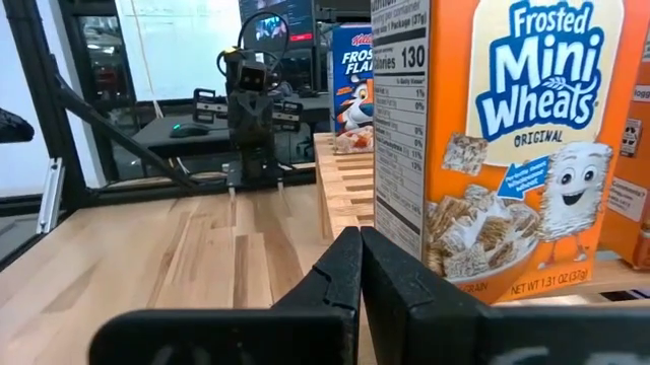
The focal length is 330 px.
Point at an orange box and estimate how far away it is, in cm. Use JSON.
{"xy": [493, 173], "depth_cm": 9.9}
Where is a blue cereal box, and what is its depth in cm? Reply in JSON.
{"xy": [350, 37], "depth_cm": 30.5}
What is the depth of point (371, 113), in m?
0.33
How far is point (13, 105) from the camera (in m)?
2.15
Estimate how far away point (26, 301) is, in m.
0.39
